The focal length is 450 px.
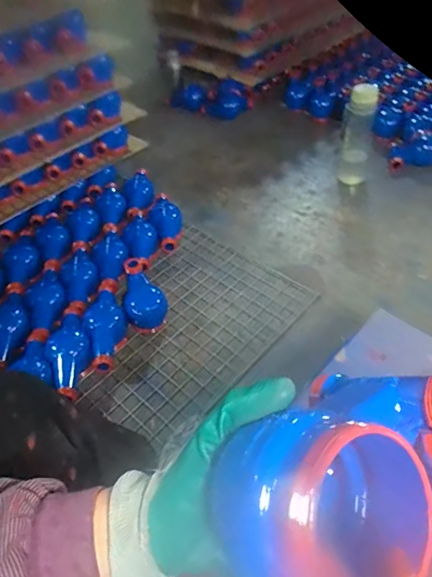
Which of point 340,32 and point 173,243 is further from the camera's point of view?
point 340,32

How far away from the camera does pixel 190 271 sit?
3.697 feet

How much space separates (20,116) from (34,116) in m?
0.033

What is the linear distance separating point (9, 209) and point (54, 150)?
0.648ft

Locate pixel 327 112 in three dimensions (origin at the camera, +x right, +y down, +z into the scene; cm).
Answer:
(38.5, -60.9, 156.8)

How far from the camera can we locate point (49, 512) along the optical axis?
286 millimetres

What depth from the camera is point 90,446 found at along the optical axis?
477 mm

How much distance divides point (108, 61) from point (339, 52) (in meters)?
0.998

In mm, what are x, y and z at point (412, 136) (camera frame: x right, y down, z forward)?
(606, -468, 1394)

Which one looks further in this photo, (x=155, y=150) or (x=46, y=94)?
(x=155, y=150)

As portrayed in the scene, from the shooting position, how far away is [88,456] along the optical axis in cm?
46.3

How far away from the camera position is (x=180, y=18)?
5.270 ft

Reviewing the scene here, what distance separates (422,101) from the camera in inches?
57.65

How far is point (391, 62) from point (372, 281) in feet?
3.393

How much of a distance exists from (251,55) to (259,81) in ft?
0.320

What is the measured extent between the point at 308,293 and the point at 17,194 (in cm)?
79.4

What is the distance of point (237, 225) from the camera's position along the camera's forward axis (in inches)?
49.46

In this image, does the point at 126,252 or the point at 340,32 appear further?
the point at 340,32

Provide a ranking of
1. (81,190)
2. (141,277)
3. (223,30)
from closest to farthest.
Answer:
1. (141,277)
2. (81,190)
3. (223,30)

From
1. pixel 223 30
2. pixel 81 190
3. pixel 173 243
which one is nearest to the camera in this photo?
pixel 173 243

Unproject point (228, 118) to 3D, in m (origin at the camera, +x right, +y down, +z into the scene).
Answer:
(0.044, -0.595, 1.582)

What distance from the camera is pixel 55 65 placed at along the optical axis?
107.2cm

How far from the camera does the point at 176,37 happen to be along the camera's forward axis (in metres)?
1.674
